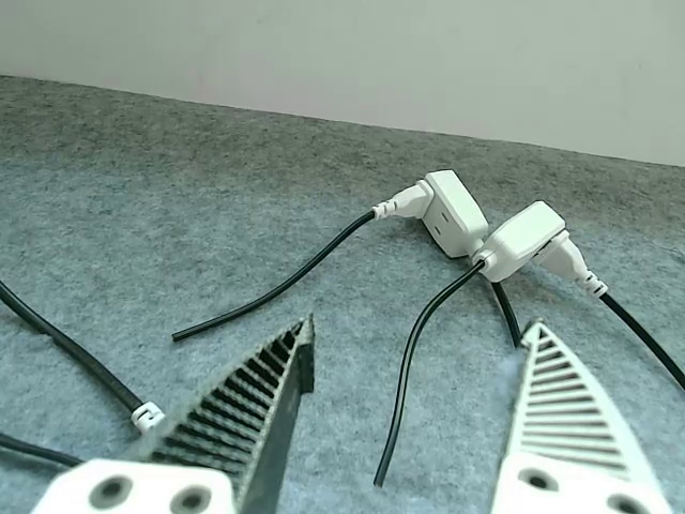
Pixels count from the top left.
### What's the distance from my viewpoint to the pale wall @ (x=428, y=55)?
36.5 centimeters

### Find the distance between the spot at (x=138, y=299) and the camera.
23.1 centimeters

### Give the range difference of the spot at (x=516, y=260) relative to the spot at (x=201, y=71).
-13.1 centimeters

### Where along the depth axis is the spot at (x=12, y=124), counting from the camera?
32.8 centimeters

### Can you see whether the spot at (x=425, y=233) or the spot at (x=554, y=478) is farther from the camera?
The spot at (x=425, y=233)

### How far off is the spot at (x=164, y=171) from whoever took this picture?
31.0 centimeters

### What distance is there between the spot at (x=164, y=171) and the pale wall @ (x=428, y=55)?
21.1 centimeters

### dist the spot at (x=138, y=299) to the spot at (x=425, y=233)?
16.6 centimeters

